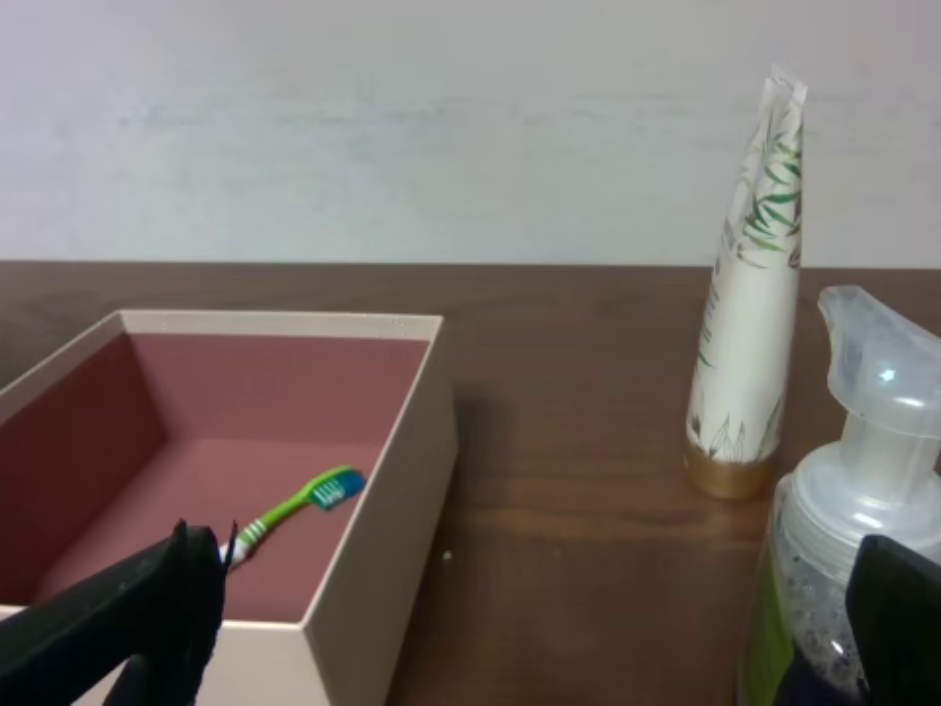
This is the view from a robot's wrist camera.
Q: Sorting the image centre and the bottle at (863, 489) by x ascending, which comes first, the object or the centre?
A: The centre.
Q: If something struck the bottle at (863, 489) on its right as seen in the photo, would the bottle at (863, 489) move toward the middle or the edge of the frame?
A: The middle.
